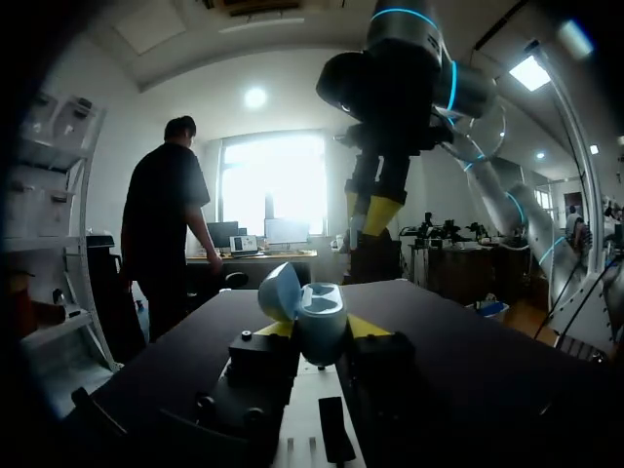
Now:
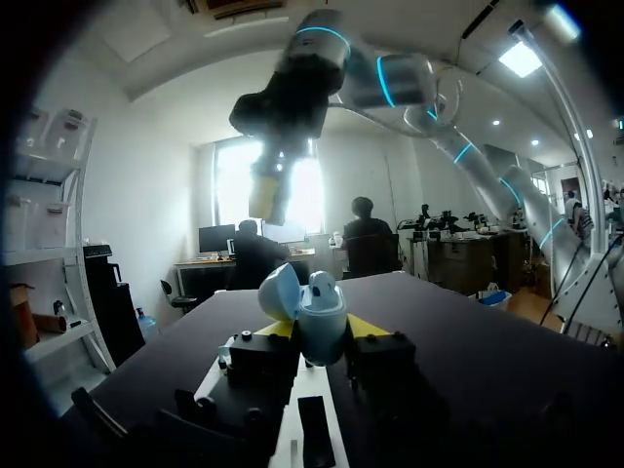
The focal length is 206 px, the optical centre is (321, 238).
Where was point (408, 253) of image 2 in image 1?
[408, 260]
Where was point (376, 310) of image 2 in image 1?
[379, 316]
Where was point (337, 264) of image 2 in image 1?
[339, 267]
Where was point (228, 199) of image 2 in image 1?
[232, 196]
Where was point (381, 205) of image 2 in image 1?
hidden
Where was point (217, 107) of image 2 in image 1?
[228, 103]
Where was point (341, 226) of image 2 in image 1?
[344, 229]
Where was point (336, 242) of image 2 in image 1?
[338, 245]
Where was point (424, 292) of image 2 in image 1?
[424, 300]
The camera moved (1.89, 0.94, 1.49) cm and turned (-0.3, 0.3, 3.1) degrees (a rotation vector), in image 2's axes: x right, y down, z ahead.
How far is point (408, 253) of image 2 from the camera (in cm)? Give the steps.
In image 1: (408, 260)
Lens distortion: too large to triangulate
Estimated depth ~ 245.4 cm
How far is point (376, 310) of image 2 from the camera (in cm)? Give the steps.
In image 1: (379, 316)
Lens distortion: too large to triangulate
Estimated depth ~ 40.2 cm
